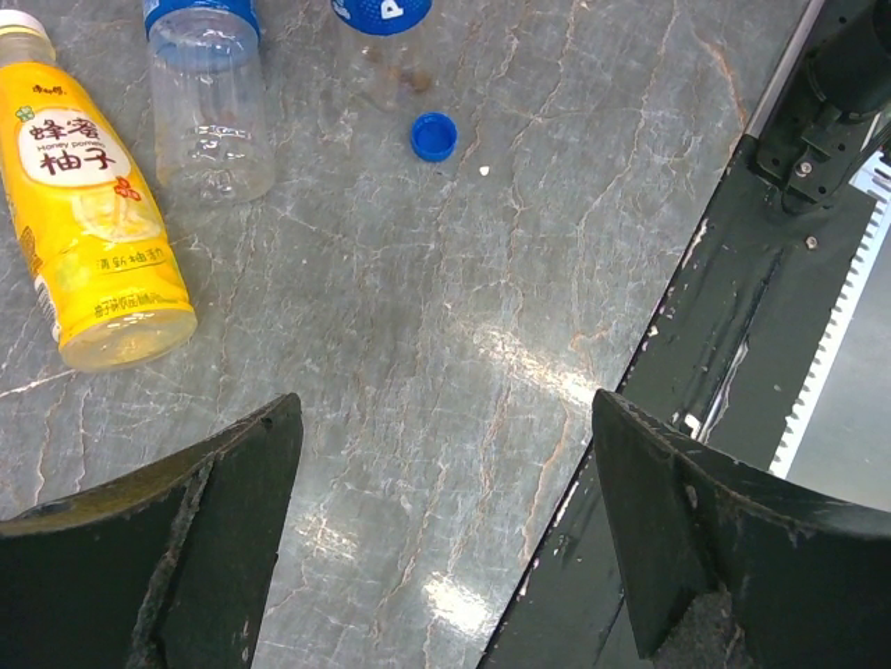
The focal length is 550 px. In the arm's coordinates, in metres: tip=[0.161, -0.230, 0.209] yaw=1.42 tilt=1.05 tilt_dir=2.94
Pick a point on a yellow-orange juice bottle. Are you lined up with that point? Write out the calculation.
Yellow-orange juice bottle: at (113, 296)
Spot straight below the gripper: (421, 426)
Gap right in the picture ≈ -0.157 m
Gap up in the picture ≈ 0.061 m
Picture right, in the arm's axes = (cos(yaw), sin(yaw)) = (cos(1.42), sin(1.42)) = (0.150, 0.989)
Picture up, in the arm's axes = (-sin(yaw), cos(yaw)) = (-0.989, 0.150)
Move = gap right × picture right + gap up × picture up = -0.157 × (0.150, 0.989) + 0.061 × (-0.989, 0.150) = (-0.084, -0.146) m
Target = tip + move = (0.161, -0.230) + (-0.084, -0.146) = (0.077, -0.376) m
Length of the move = √((-0.084)² + (-0.146)²) = 0.168 m
Lined up (within 0.02 m)? 0.168 ≥ 0.02, so no
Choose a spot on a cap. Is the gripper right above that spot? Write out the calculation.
Cap: at (435, 131)
Spot straight below the gripper: (421, 426)
Gap right in the picture ≈ 0.007 m
Gap up in the picture ≈ 0.196 m
Picture right, in the arm's axes = (cos(yaw), sin(yaw)) = (cos(1.42), sin(1.42)) = (0.150, 0.989)
Picture up, in the arm's axes = (-sin(yaw), cos(yaw)) = (-0.989, 0.150)
Move = gap right × picture right + gap up × picture up = 0.007 × (0.150, 0.989) + 0.196 × (-0.989, 0.150) = (-0.193, 0.036) m
Target = tip + move = (0.161, -0.230) + (-0.193, 0.036) = (-0.032, -0.194) m
Length of the move = √((-0.193)² + 0.036²) = 0.196 m
Lined up (within 0.02 m)? 0.196 ≥ 0.02, so no
